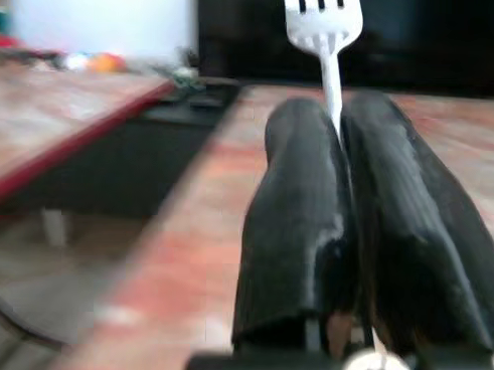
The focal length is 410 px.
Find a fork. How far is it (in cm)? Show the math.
Location: (319, 31)
Edges: (285, 23), (361, 13)
Span in pixels = sqrt((361 - 285)^2 + (23 - 13)^2) = 77 px
Physical span: about 2.3 cm
Distance from the camera = focal length * physical span / span in pixels = 410 * 2.3 / 77 = 12.2 cm
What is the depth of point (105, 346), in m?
0.239
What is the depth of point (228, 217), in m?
0.380
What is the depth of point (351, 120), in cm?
8.4
